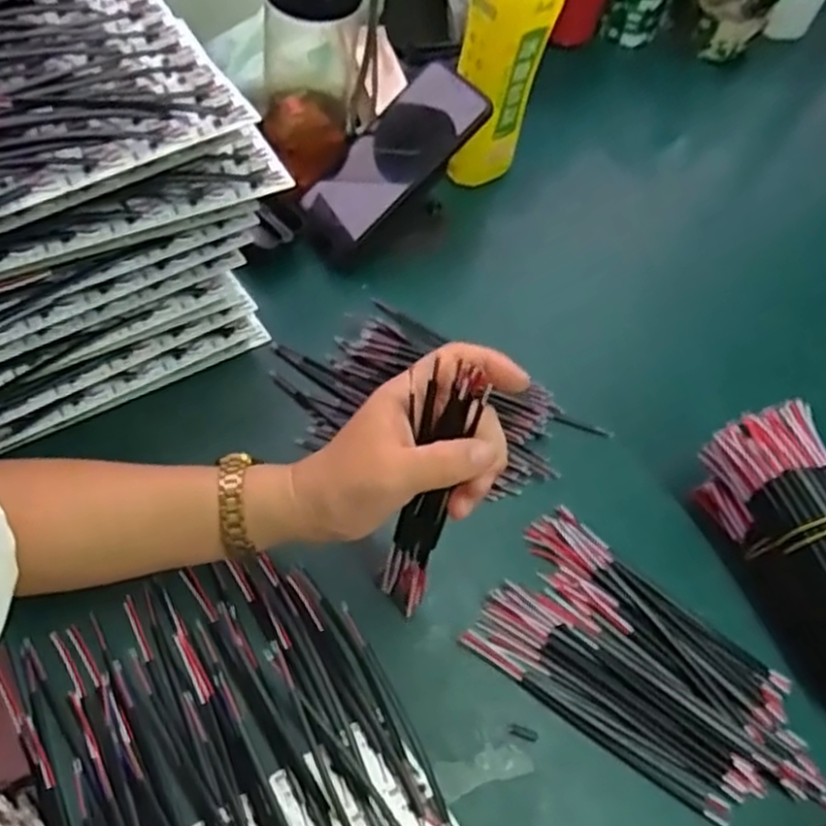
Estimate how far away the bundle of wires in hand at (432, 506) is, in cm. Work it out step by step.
Edges: (471, 371), (395, 606)
True size ≈ 14.1 cm
Apparent size = √((471 − 395)² + (606 − 371)²) = 247 px
Focal length ≈ 770 px
Depth = focal length × true size ÷ apparent size = 770 × 14.1 ÷ 247 = 44.0 cm
